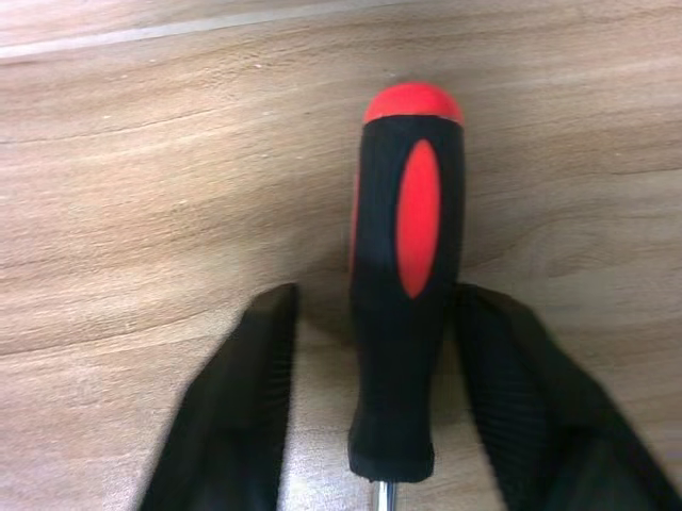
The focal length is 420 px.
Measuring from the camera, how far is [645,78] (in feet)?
0.348

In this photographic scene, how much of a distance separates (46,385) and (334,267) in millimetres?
79

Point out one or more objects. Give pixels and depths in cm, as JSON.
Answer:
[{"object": "screwdriver", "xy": [408, 266], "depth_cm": 8.6}]

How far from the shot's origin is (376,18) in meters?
0.107

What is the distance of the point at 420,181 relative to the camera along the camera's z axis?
0.279ft

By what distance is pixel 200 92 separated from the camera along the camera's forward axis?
0.351 ft

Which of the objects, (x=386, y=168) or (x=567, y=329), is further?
(x=567, y=329)

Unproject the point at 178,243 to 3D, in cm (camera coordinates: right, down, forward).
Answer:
(-4.1, -0.4, 10.7)

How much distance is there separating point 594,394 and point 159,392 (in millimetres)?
95

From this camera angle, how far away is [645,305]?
0.105 m

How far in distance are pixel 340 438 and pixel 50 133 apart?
4.20 inches

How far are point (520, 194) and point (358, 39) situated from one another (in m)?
0.057

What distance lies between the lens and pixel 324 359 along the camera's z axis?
103 millimetres

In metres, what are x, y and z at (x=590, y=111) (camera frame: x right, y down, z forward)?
(0.064, -0.038, 0.106)

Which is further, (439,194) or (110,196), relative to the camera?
(110,196)

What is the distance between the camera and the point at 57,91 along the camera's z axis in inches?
4.24

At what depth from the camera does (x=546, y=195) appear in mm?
107
